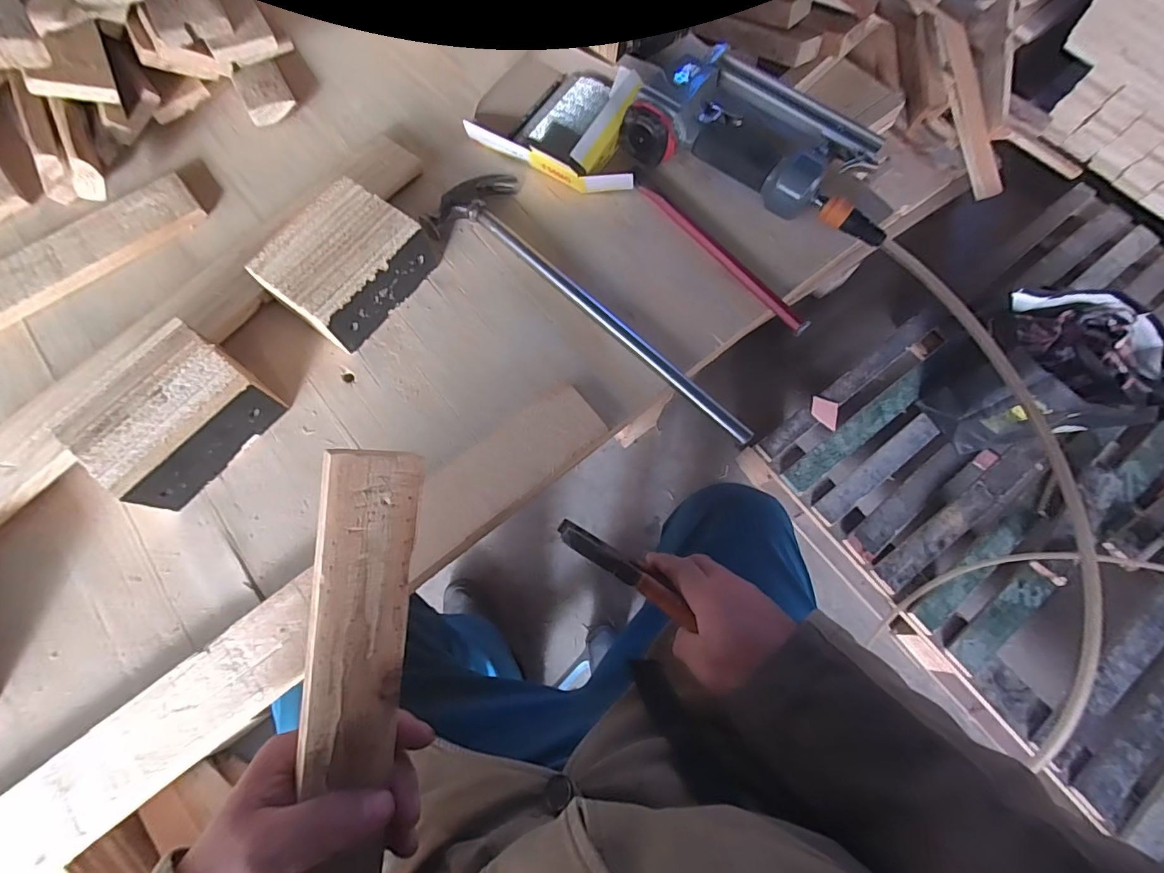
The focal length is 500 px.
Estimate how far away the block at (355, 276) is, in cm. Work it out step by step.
Opposite edges: (400, 211), (298, 315)
Physical span across the line of sight ≈ 12.9 cm
Span in pixels = √((400 − 298)² + (315 − 211)²) = 146 px
Depth = focal length × physical span ÷ span in pixels = 500 × 12.9 ÷ 146 = 44.2 cm
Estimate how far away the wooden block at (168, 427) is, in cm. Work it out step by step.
Opposite edges: (98, 484), (232, 358)
Physical span across the line of sight ≈ 14.7 cm
Span in pixels = √((232 − 98)² + (484 − 358)²) = 184 px
Depth = focal length × physical span ÷ span in pixels = 500 × 14.7 ÷ 184 = 39.9 cm
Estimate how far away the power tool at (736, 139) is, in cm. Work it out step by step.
Opposite edges: (620, 62), (877, 159)
Physical span across the line of sight ≈ 28.0 cm
Span in pixels = √((877 − 620)² + (159 − 62)²) = 275 px
Depth = focal length × physical span ÷ span in pixels = 500 × 28.0 ÷ 275 = 50.9 cm
